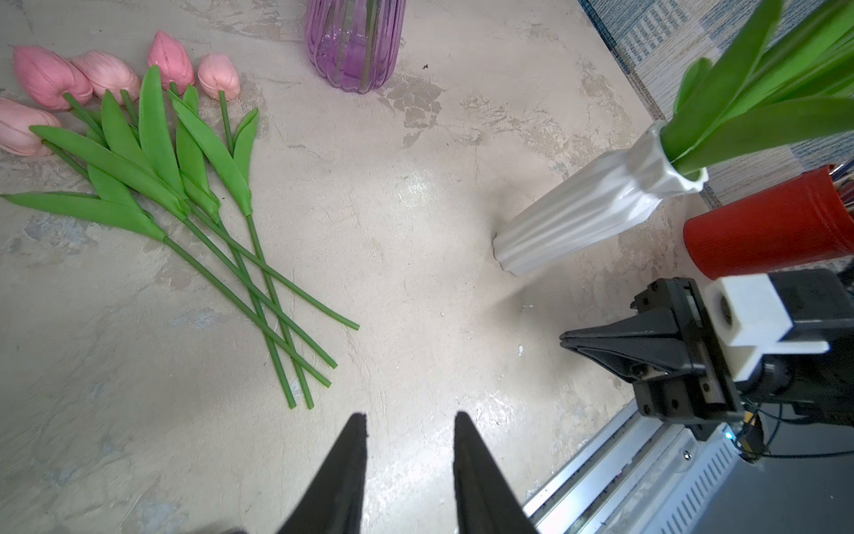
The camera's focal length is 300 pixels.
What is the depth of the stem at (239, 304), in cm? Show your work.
Real size ≈ 17.6 cm
Edge pixels: (166, 237), (329, 386)
Size in pixels = √((329 - 166)² + (386 - 237)²) = 221 px
Depth = focal length · real size / size in pixels = 300 · 17.6 / 221 = 23.9 cm
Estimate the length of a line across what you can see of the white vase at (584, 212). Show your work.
Real size ≈ 17.8 cm
Edge pixels: (500, 263), (669, 161)
Size in pixels = √((669 - 500)² + (263 - 161)²) = 197 px
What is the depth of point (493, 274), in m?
0.346
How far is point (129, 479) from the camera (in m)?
0.198
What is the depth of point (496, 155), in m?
0.410
